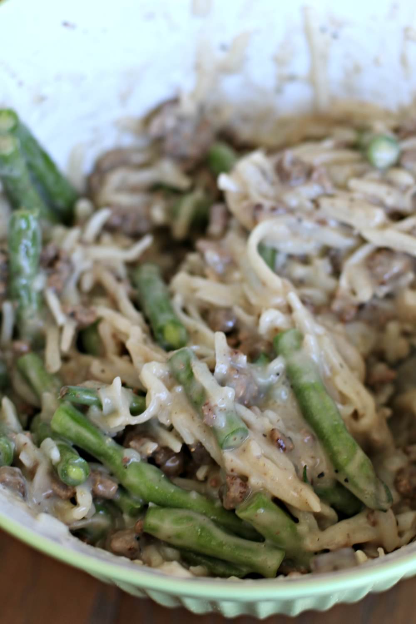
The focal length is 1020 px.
**Determine the physical width of the cut green bean seen at (139, 470).**
0.3 in

**What is the real-world size of the cut green bean seen at (139, 470) at its longest?
A. 0.8 in
B. 0.4 in
C. 1.3 in
D. 2.4 in**
D

**The cut green bean seen at (139, 470) — depth?
A. 4.7 in
B. 10.1 in
C. 14.9 in
D. 6.9 in**
B

